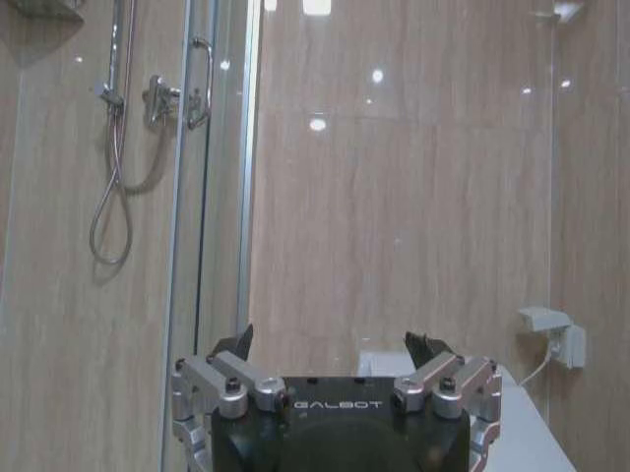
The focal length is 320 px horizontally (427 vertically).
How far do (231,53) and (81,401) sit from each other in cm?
98.3

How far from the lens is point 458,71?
1.172m

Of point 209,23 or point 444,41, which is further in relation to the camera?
point 444,41

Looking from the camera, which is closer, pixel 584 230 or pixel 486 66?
pixel 584 230

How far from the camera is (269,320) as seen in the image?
1104 millimetres

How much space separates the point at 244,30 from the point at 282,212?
1.592ft

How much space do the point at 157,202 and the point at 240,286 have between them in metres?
0.376

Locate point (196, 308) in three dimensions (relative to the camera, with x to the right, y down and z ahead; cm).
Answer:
(-26.4, 10.7, 72.0)

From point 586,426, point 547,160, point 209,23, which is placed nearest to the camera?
point 209,23

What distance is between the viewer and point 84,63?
1.178 meters

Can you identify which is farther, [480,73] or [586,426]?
[480,73]

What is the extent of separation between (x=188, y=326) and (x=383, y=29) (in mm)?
1024

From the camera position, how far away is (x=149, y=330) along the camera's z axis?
1099 mm

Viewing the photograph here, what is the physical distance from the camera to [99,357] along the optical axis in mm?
1088

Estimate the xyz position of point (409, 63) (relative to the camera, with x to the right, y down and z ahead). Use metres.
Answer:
(0.347, -0.500, 1.174)

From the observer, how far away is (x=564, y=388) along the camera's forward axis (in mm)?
1051

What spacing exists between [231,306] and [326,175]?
470 millimetres

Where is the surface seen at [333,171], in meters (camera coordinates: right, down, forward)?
(0.065, -0.195, 1.152)

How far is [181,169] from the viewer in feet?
2.306

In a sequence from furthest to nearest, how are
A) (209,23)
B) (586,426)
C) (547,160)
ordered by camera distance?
(547,160), (586,426), (209,23)

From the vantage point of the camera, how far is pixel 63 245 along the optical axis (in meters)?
1.116

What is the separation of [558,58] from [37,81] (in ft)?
6.207

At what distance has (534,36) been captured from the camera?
118.7 cm
